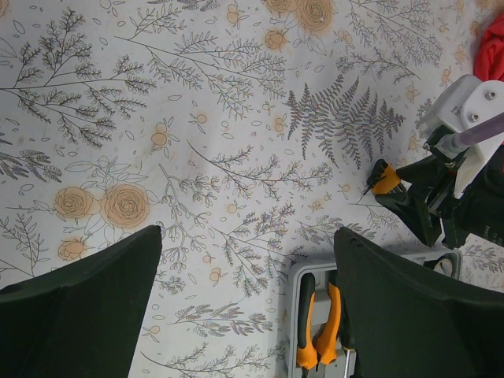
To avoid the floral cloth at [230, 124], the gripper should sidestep right.
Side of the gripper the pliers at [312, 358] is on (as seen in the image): right
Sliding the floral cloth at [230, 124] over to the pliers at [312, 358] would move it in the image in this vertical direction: down.
